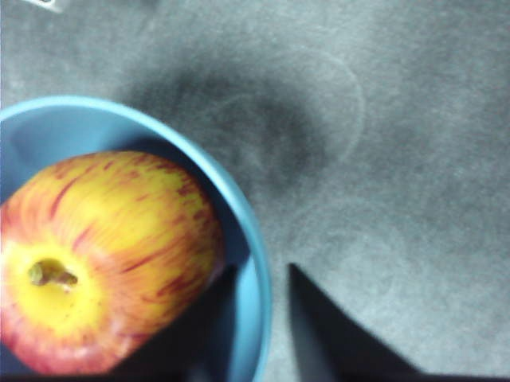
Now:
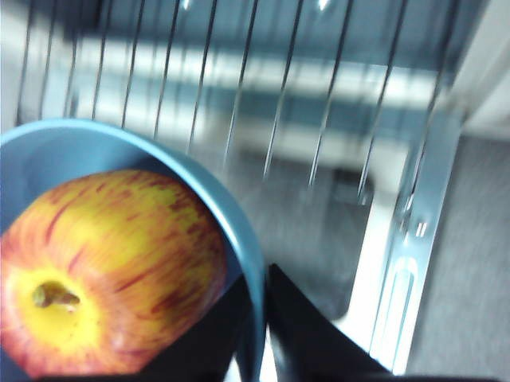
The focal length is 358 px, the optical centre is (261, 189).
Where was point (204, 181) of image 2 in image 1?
moved
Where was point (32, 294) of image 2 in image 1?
moved
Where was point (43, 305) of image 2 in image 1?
moved
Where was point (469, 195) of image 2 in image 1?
out of view
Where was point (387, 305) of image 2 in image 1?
out of view
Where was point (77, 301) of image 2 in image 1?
moved
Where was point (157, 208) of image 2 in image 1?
moved
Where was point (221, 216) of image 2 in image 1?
moved
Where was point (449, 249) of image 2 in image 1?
out of view
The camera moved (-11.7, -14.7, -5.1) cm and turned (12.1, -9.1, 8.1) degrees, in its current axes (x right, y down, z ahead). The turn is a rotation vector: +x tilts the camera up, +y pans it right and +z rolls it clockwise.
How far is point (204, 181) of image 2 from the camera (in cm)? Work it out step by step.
Match in image 1: it moved, so can't triangulate
Depth by eye ≈ 9.3 cm
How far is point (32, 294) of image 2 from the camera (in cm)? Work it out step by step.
Match in image 1: it moved, so can't triangulate
Depth by eye ≈ 10.0 cm
